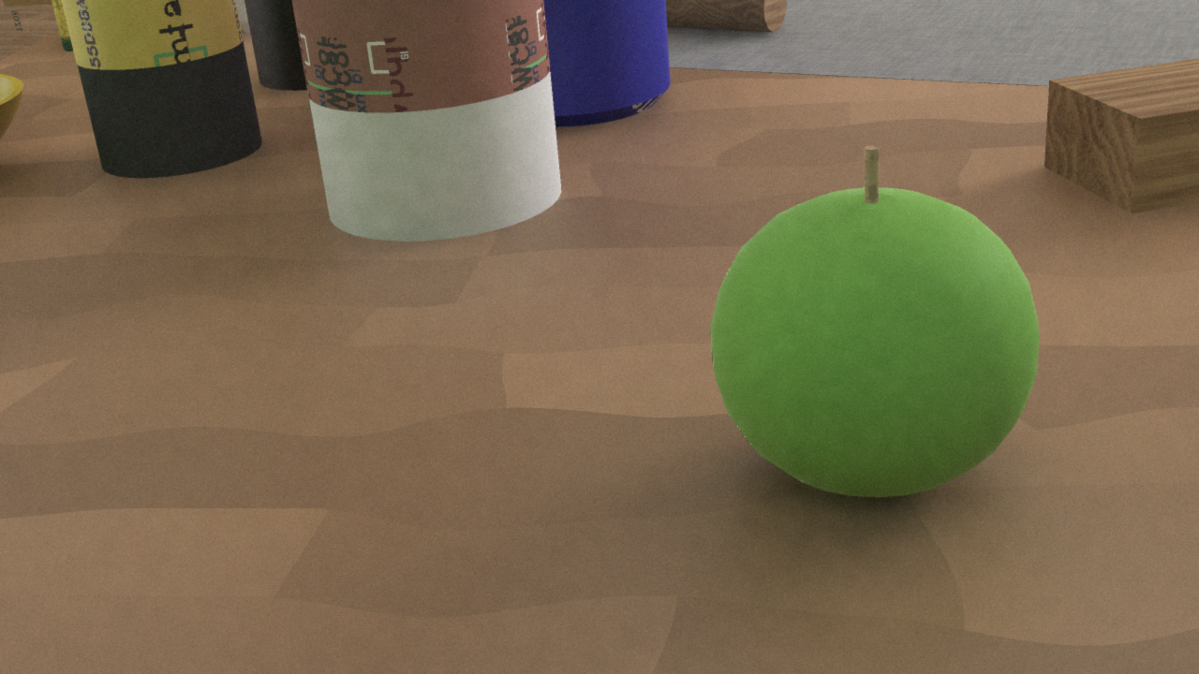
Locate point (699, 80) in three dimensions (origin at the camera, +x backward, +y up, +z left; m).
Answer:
(-0.562, 0.106, -0.041)

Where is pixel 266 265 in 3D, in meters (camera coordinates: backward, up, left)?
(-0.404, 0.021, 0.099)

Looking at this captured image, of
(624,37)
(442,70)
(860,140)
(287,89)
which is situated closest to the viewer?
(442,70)

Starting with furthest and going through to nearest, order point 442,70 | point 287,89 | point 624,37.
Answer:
1. point 287,89
2. point 624,37
3. point 442,70

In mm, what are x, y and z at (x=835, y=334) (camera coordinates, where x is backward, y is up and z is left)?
(-232, 0, -40)

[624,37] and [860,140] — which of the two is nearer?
[860,140]

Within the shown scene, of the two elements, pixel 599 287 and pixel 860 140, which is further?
pixel 860 140

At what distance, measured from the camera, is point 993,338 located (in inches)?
9.21

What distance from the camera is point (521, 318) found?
35.3cm

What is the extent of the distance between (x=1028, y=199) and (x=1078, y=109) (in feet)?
0.101

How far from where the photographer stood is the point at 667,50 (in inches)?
20.75

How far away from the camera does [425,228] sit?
0.411 m

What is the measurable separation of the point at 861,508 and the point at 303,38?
0.236m

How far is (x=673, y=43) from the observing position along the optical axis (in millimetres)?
625

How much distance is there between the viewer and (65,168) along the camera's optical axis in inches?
20.34

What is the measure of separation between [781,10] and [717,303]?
1.320ft

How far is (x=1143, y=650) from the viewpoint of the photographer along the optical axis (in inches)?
8.46

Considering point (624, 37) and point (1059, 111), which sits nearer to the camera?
point (1059, 111)

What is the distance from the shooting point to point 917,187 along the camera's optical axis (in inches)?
16.56

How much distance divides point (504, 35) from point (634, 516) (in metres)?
0.186

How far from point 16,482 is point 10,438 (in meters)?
0.023

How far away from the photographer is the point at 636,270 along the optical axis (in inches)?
14.86

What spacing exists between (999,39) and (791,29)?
9.7cm
